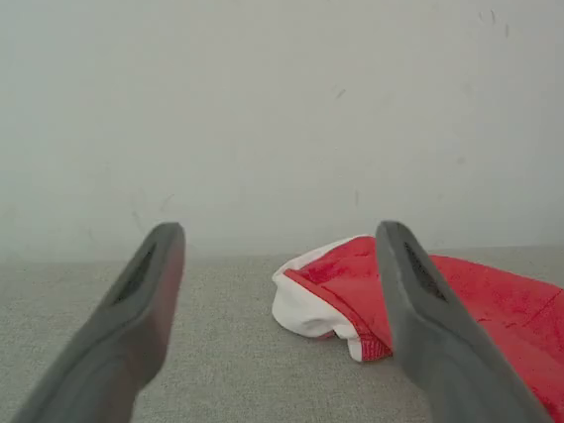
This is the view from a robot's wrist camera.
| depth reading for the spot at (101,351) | 74mm |
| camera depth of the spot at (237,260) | 455mm |
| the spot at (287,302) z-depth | 342mm |
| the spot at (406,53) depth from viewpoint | 517mm |
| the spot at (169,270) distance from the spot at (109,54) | 470mm |
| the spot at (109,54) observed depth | 502mm |
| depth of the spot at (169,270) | 94mm |
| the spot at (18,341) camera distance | 341mm |
